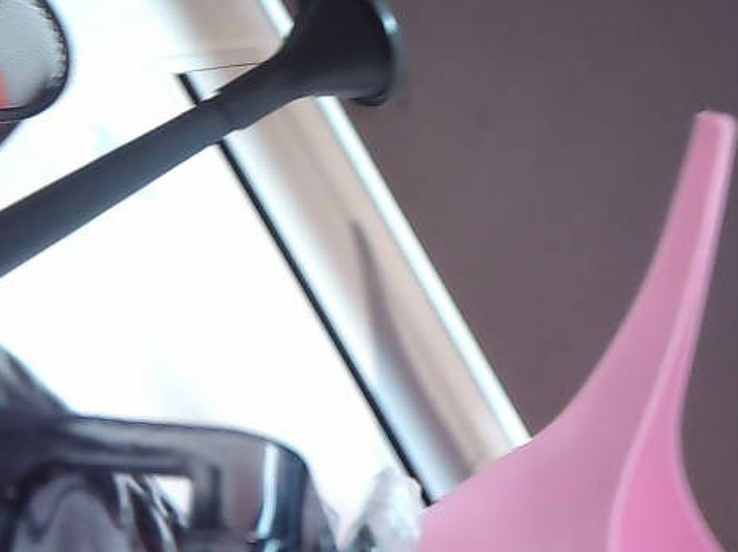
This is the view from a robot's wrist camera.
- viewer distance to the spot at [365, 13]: 0.262m
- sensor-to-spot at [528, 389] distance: 0.615m
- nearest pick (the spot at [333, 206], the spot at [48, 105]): The spot at [48, 105]
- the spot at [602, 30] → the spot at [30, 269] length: 0.393m
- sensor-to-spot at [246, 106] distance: 0.272m
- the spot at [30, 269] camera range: 0.389m
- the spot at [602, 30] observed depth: 0.493m
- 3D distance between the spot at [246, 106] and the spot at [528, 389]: 0.421m
